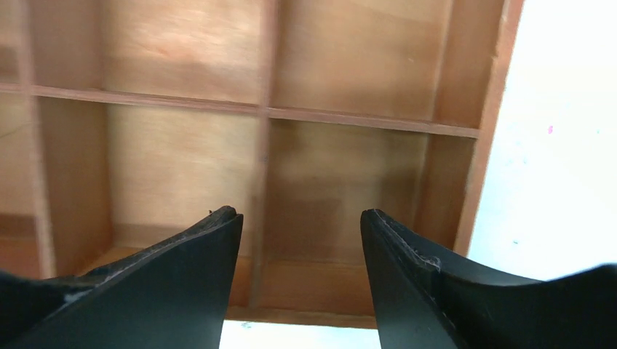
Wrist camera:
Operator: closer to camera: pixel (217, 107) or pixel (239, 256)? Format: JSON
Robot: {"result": "pixel (217, 107)"}
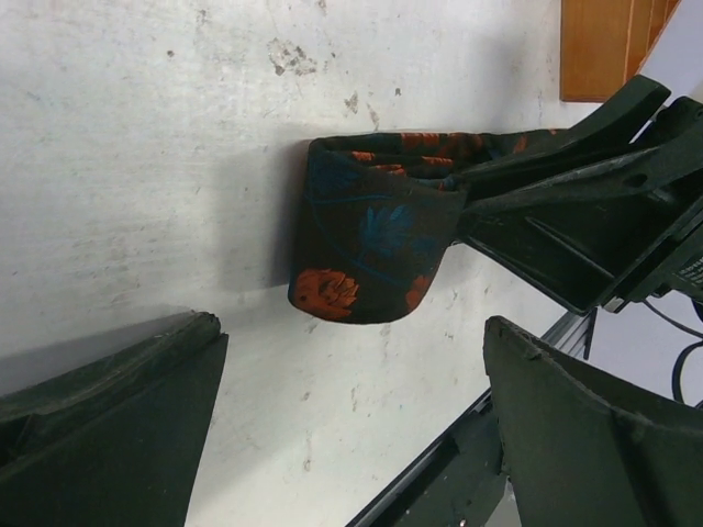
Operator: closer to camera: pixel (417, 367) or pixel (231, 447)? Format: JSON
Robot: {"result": "pixel (231, 447)"}
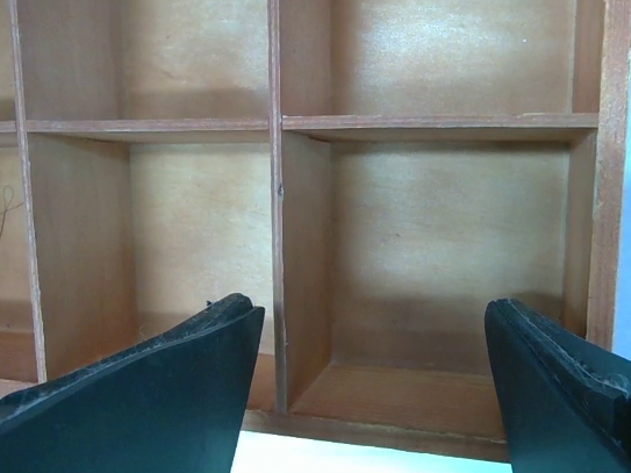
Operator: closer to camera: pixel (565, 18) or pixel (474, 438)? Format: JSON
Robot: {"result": "pixel (474, 438)"}
